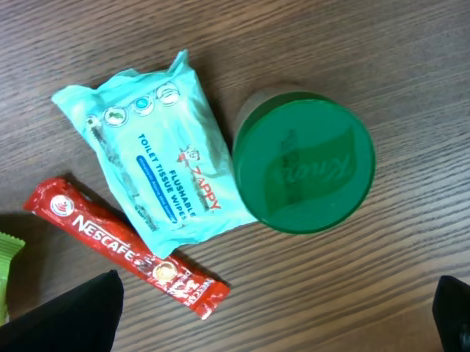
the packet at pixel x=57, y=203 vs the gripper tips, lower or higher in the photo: higher
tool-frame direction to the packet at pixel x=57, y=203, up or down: down
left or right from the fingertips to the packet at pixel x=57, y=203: left
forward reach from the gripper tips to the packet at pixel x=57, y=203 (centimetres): 11.2
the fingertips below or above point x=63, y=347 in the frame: above
